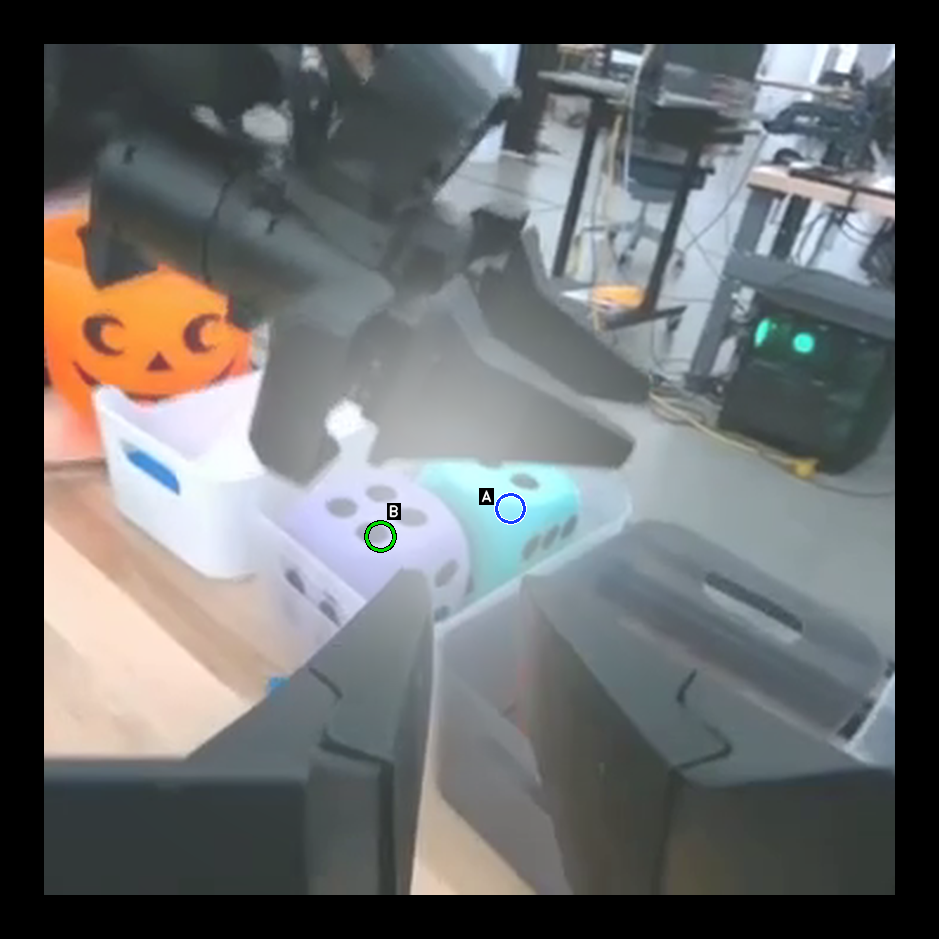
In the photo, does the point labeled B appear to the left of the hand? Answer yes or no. yes
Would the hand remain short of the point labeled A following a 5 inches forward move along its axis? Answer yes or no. yes
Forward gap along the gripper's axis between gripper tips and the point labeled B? 10.0 inches
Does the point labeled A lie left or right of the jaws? right
